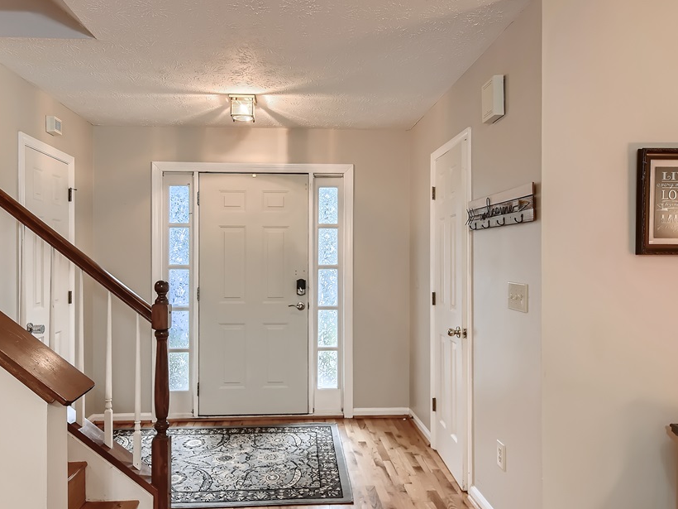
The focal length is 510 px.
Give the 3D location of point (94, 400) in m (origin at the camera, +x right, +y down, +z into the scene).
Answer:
(-1.86, 1.12, 3.82)

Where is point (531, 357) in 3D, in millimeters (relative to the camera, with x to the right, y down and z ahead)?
(758, 406, 2105)

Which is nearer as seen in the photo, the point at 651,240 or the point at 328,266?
the point at 651,240

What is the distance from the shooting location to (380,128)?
13.4 feet

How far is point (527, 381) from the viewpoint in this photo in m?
2.14

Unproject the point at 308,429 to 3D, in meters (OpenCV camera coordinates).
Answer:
(-0.23, 1.29, 3.81)

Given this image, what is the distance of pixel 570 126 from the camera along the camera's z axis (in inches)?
79.0

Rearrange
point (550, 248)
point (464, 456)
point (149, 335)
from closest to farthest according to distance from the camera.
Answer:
point (550, 248), point (464, 456), point (149, 335)

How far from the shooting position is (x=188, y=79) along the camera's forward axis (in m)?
2.83

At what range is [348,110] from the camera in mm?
3524

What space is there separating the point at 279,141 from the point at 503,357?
2.45 m

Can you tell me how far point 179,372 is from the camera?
157 inches

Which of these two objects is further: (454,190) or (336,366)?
(336,366)

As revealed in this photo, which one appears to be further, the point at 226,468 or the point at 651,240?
the point at 226,468

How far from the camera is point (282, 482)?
2945 mm

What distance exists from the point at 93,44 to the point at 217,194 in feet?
5.74

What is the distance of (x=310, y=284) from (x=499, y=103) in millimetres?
2205

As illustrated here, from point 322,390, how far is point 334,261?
104cm

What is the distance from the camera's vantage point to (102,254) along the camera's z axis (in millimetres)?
3866

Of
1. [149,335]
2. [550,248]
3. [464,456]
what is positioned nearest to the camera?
[550,248]

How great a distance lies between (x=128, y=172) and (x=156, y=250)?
2.11 ft

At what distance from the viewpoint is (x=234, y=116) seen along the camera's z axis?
128 inches

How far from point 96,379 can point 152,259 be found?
1017mm
